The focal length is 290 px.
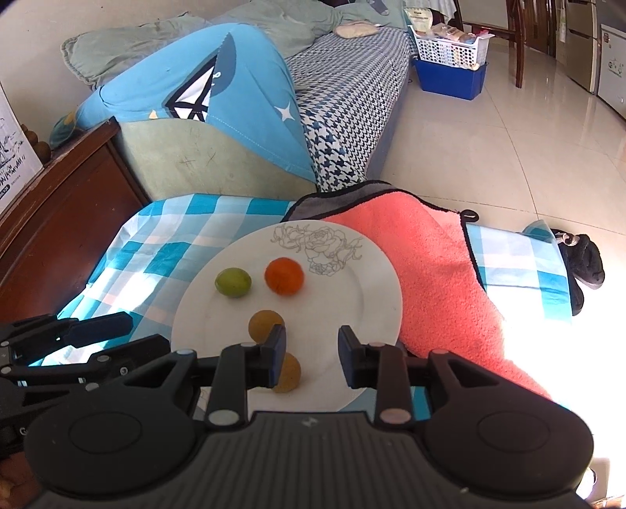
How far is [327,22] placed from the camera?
120.0 centimetres

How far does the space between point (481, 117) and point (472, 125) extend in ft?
0.411

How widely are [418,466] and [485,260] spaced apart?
9.79 inches

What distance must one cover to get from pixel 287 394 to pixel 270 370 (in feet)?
0.368

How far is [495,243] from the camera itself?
0.247 meters

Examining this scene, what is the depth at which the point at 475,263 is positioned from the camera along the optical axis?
235 mm

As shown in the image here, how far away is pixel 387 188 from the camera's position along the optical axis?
278 millimetres

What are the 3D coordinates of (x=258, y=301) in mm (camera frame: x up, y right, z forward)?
(-35, -45, 261)

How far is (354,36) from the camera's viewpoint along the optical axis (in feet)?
3.446

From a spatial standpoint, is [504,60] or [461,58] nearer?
[461,58]

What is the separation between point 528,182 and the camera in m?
0.743

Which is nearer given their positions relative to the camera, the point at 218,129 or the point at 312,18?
the point at 218,129

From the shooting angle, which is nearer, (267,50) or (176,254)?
(267,50)

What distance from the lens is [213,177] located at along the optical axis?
0.390m

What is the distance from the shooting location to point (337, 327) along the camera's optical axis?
0.731 ft

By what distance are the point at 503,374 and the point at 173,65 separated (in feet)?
1.427

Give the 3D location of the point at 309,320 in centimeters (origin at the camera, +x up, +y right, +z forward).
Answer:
(-4.7, 0.1, 23.5)

